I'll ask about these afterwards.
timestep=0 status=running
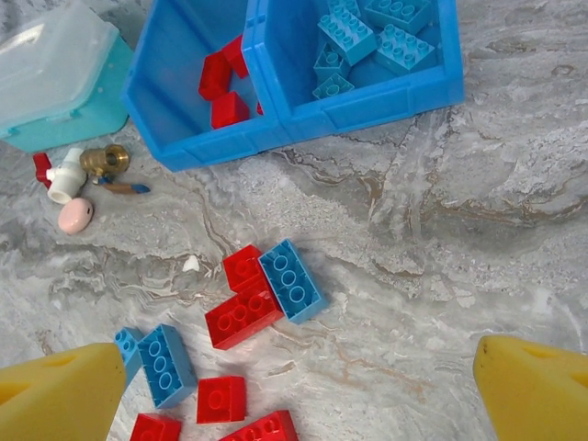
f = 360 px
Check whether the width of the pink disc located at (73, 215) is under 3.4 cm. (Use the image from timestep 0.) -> Nope
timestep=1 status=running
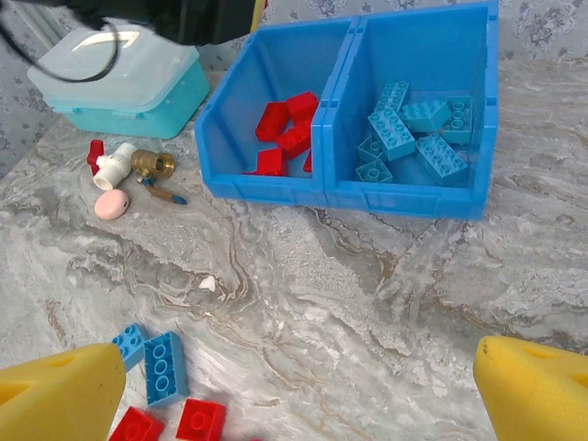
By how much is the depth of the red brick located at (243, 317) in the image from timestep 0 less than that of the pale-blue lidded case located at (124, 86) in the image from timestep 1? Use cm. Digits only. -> 21.4
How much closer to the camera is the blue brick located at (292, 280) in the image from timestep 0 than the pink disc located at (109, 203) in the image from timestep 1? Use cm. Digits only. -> 21.0
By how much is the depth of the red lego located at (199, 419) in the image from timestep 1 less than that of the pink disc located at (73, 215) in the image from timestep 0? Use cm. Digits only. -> 15.7
